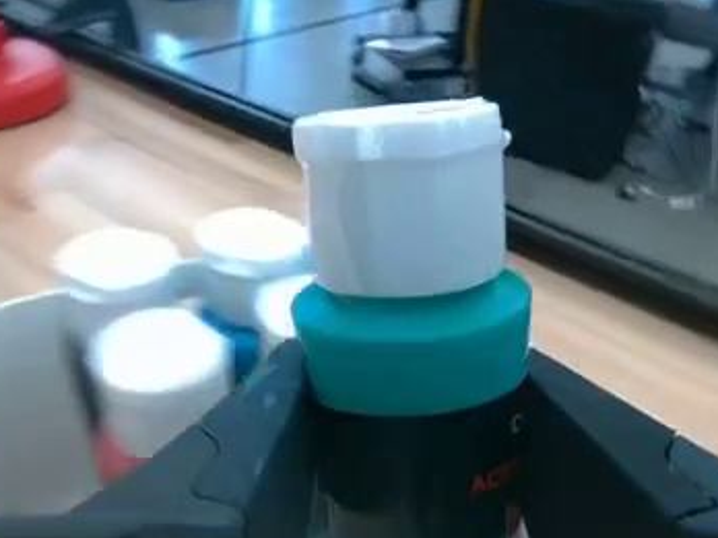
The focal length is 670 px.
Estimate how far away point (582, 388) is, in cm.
8.8
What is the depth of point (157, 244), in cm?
17.0
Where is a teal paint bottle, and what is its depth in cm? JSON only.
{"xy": [405, 376], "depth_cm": 8.1}
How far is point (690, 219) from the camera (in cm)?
216.2
